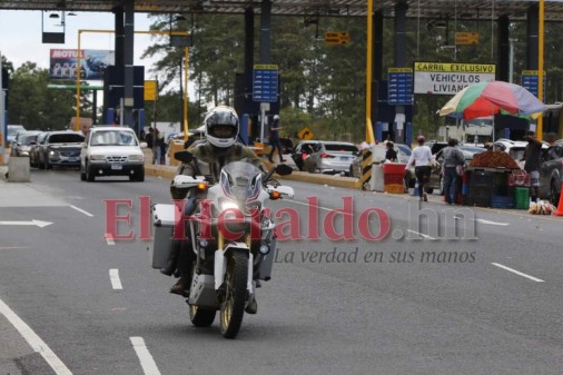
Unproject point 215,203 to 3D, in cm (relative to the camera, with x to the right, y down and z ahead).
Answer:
(-52, 12, 1164)

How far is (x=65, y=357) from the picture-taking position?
435 inches

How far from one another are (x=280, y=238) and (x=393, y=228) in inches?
95.6

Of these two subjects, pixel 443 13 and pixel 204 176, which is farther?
pixel 443 13

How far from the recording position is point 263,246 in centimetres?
1180

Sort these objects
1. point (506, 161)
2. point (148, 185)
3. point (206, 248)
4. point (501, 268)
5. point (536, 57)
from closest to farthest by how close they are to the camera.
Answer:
point (206, 248), point (501, 268), point (506, 161), point (148, 185), point (536, 57)

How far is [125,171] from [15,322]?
1294 inches

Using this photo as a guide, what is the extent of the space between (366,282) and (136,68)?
150ft

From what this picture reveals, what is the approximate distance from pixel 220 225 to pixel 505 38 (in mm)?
56803

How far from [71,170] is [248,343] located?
46.1 m

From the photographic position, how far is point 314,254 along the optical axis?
21016mm

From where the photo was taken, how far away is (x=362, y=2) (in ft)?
206

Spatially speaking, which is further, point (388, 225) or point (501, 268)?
point (388, 225)

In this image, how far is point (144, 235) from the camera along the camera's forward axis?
2417 cm

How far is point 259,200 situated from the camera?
461 inches

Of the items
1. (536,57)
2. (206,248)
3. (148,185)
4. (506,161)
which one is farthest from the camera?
(536,57)

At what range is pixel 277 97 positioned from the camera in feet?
202

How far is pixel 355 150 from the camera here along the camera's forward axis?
5780 cm

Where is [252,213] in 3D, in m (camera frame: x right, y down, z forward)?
(-0.23, 0.20, 11.63)

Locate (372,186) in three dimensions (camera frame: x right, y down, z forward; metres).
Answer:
(2.59, -0.03, 42.13)

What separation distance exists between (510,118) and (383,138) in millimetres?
5350

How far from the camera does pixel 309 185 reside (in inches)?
1849

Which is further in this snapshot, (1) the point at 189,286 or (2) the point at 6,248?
(2) the point at 6,248
